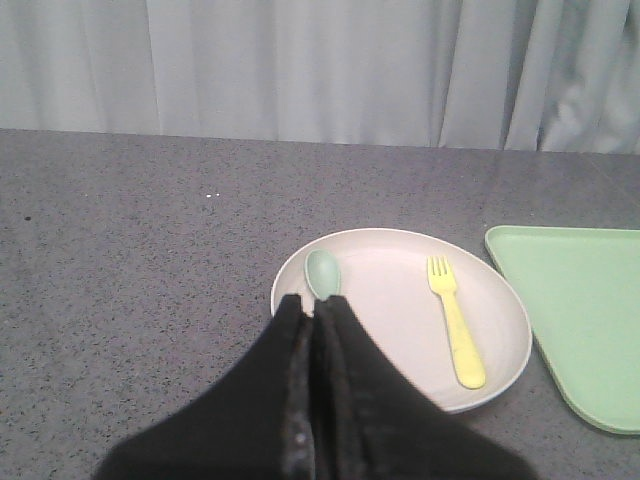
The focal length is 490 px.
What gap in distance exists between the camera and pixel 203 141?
764 millimetres

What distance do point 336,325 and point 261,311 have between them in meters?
0.36

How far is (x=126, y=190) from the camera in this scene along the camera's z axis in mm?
624

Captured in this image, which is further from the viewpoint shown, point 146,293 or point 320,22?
point 320,22

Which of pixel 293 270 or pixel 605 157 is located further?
pixel 605 157

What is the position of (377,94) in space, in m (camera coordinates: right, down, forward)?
(0.087, -0.189, 0.751)

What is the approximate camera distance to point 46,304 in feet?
1.46

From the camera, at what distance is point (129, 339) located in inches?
16.37

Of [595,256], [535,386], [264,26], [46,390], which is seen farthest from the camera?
[264,26]

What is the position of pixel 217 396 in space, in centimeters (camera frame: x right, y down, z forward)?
(-1.5, 2.7, 7.3)

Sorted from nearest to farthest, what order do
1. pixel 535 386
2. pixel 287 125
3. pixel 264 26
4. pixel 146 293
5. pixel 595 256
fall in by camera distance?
pixel 535 386 → pixel 146 293 → pixel 595 256 → pixel 264 26 → pixel 287 125

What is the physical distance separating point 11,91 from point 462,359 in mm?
723

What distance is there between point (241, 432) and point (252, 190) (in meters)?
0.59

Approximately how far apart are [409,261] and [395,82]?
338 millimetres

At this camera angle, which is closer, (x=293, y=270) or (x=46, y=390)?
(x=46, y=390)

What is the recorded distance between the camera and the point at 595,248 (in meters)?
0.56

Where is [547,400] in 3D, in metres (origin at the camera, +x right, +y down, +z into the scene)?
(0.178, 0.143, 0.388)

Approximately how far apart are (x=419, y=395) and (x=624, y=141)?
0.89 meters

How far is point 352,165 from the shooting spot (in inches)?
28.51

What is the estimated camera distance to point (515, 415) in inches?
14.79

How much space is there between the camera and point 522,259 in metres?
0.54

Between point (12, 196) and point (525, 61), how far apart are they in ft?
2.35

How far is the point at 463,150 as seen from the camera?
0.79m
